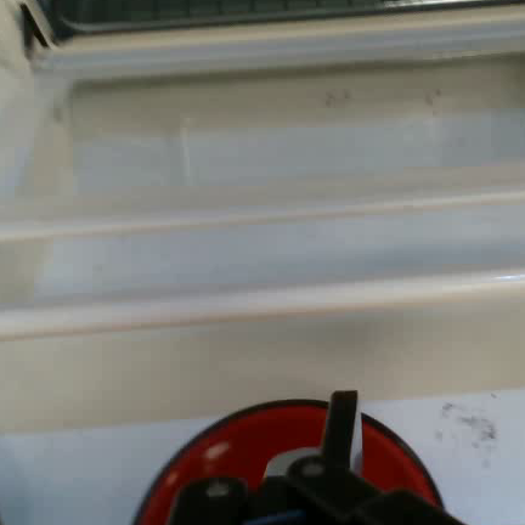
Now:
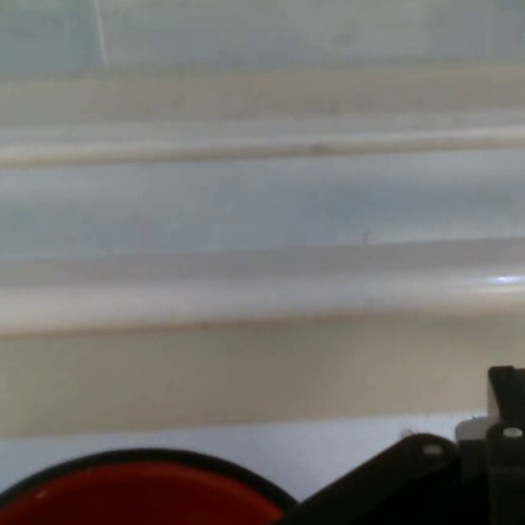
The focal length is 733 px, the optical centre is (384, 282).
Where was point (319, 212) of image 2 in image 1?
[377, 267]
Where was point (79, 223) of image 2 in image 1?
[219, 283]
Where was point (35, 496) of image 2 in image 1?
[226, 432]
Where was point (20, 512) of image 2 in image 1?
[217, 443]
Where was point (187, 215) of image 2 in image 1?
[290, 274]
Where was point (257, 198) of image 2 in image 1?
[335, 261]
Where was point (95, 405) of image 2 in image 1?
[238, 398]
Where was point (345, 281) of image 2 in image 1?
[413, 283]
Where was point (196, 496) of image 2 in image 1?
[321, 433]
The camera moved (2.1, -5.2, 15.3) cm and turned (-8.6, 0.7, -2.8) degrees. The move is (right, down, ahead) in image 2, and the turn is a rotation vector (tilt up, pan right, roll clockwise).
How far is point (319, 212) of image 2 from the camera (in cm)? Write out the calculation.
In image 1: (377, 267)
Lens distortion: small
Corrected for the turn = (377, 267) rotated by (8.6, -0.7, 2.8) degrees = (371, 155)
Disparity in y = 155 - 212 = -57 px
Pixels from centre = 155 - 282 = -127 px
Depth = (focal length * move down - pixels from centre * move ahead) / disparity = (733 * (-5.2) - (-127) * 15.3) / (-57) = (-3811.6 - (-1943.1)) / (-57) = -1868.5 / (-57) = 32.8 cm
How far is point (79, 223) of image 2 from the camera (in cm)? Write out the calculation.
In image 1: (219, 283)
Lens distortion: small
Corrected for the turn = (219, 283) rotated by (8.6, -0.7, 2.8) degrees = (210, 164)
Disparity in x = 210 - 79 = 131 px
Pixels from centre = 210 - 384 = -174 px
Depth = (focal length * move right - pixels from centre * move ahead) / disparity = (733 * 2.1 - (-174) * 15.3) / 131 = (1539.3 - (-2662.2)) / 131 = 4201.5 / 131 = 32.1 cm
